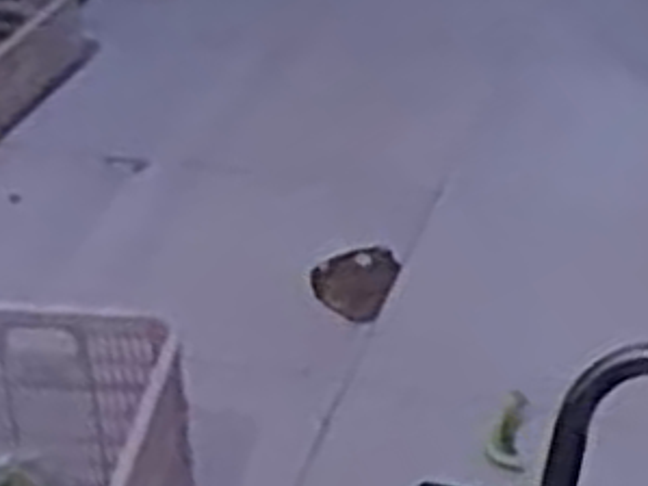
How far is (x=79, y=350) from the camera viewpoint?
198.8 cm

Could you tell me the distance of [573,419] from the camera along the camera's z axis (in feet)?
3.987

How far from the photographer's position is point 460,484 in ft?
6.989

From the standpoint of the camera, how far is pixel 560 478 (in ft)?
3.945

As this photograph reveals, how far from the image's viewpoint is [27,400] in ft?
6.625

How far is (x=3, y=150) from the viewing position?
2.778 m

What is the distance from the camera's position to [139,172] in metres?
2.803

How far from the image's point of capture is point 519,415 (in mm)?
2249

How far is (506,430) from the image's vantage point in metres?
2.199

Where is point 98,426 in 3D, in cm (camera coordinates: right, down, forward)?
(-28.5, 23.1, 200.6)
